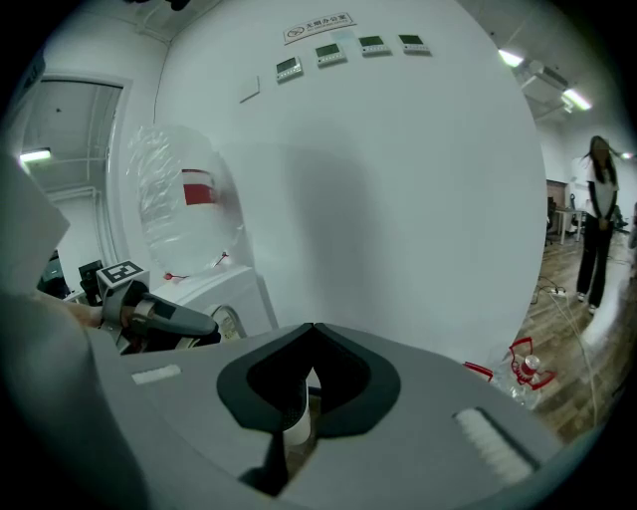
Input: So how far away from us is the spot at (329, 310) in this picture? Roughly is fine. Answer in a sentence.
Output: It's about 458 millimeters away.
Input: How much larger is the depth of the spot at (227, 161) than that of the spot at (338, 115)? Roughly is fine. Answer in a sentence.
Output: The spot at (227, 161) sits 118 millimeters further back.
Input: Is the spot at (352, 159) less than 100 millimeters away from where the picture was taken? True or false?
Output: false
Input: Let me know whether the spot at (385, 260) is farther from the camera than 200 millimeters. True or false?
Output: true
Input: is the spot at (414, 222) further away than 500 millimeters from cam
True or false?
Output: false
